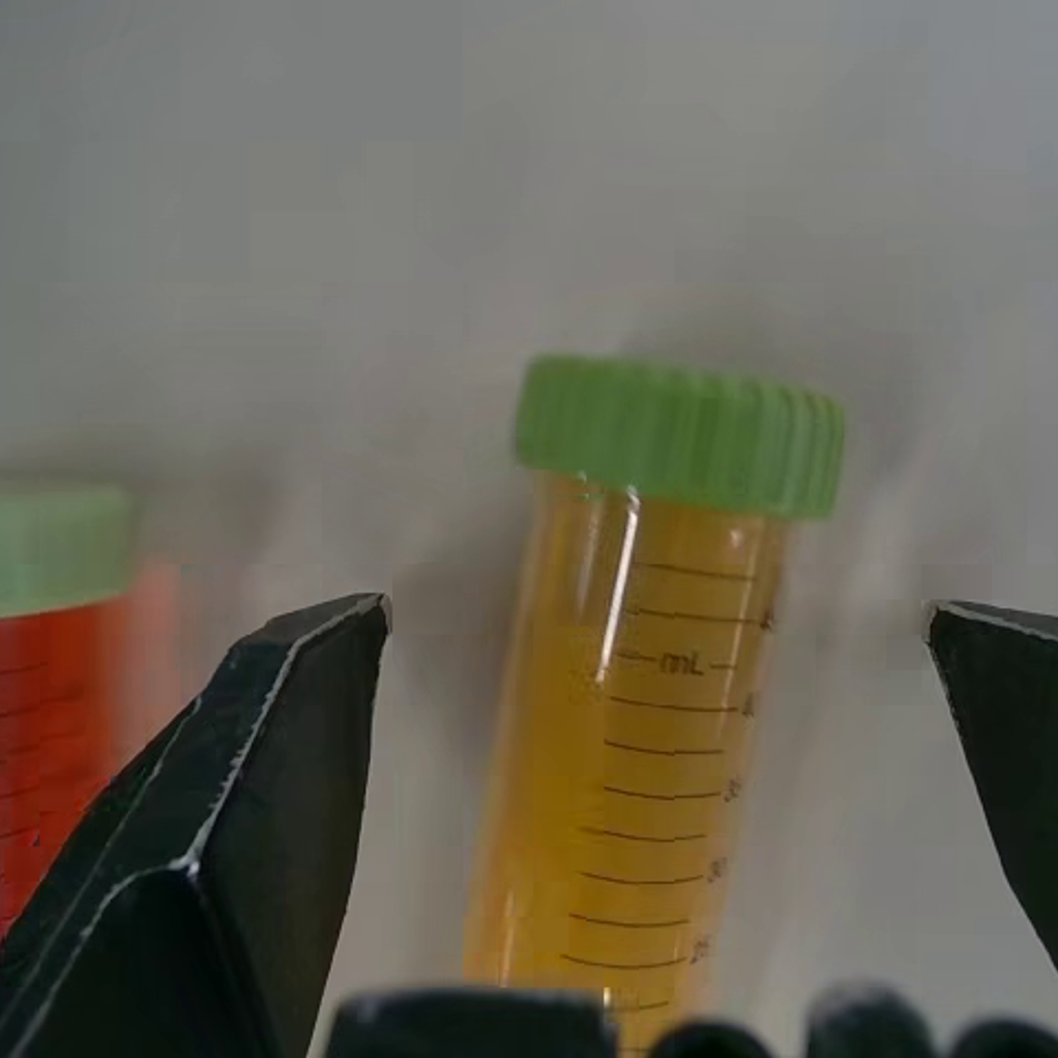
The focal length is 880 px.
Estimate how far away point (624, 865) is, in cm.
9.4
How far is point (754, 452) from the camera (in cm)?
8.7
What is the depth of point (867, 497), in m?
0.108
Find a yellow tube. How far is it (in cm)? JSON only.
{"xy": [644, 618], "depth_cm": 9.1}
